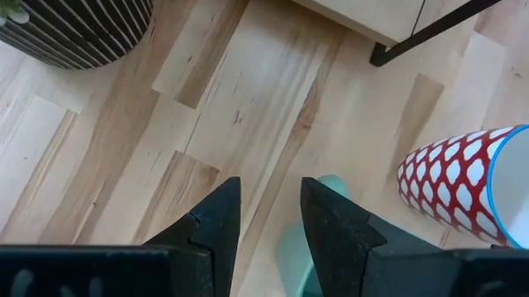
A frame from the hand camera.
Prompt: How far am I from the red-and-white patterned mug at (463, 185), measured at the fingertips?
Response: 151 mm from the fingertips.

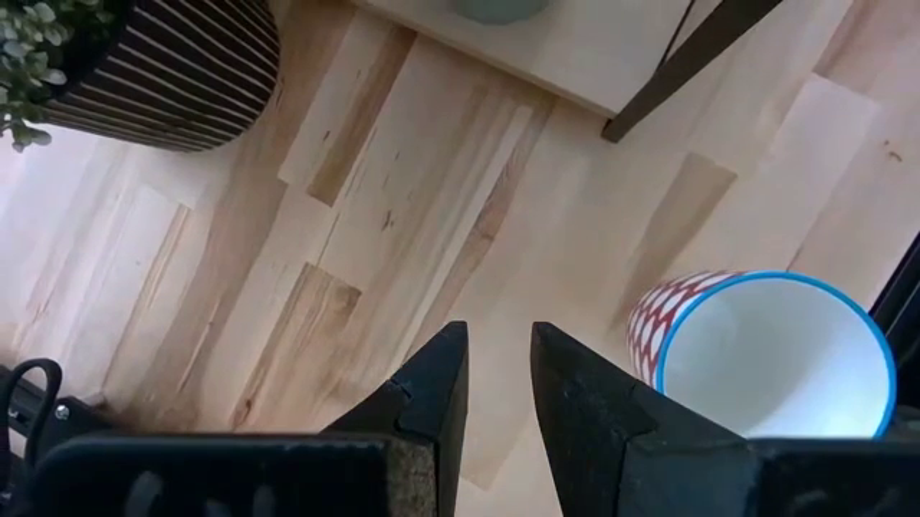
Prompt: How far am I from the red-and-white checked mug at (755, 343), measured at the fingertips?
Response: 172 mm from the fingertips.

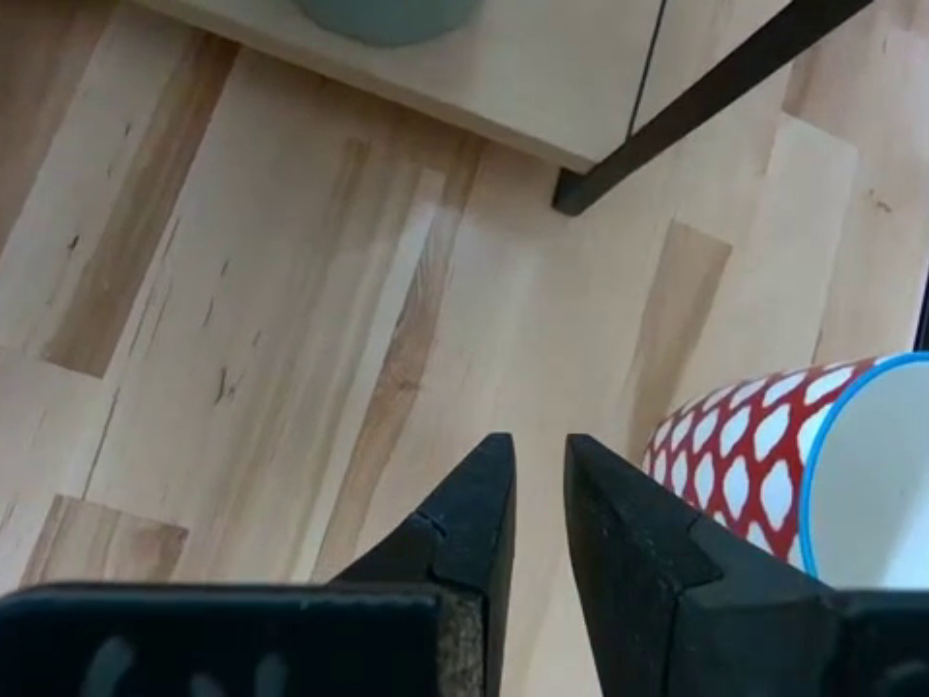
Prompt: How far am I from the dark metal bar at (724, 86), measured at the fingertips?
Response: 103 mm from the fingertips.

